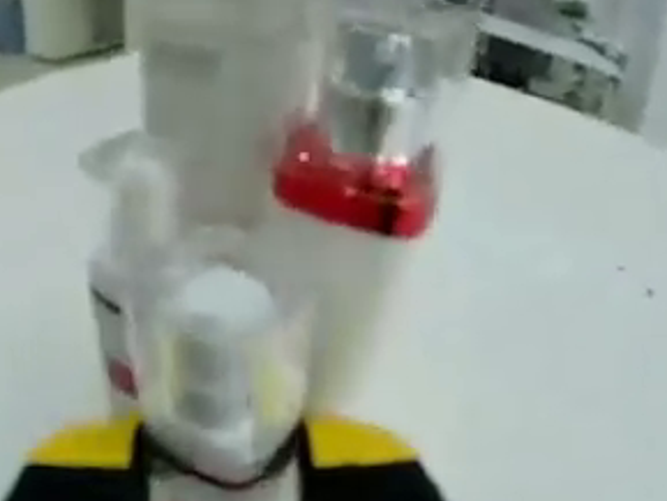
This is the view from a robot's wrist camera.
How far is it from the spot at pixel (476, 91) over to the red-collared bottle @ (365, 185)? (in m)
0.740 m

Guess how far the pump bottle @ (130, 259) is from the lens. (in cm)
11.3 cm

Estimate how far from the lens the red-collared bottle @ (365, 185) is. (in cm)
9.7 cm

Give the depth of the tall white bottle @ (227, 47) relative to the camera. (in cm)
10.9 cm

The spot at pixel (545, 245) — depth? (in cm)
35.5 cm

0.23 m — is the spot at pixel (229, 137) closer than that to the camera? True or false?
true

